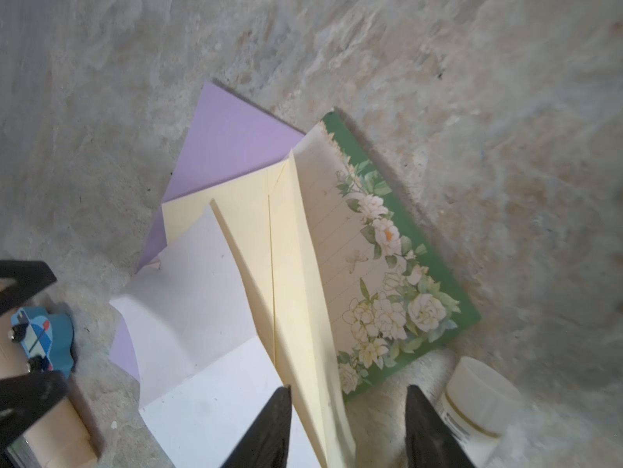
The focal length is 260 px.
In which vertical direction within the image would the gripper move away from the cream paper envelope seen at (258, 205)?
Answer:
down
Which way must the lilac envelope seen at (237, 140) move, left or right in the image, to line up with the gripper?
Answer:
right
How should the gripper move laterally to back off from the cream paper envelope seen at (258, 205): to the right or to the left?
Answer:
right
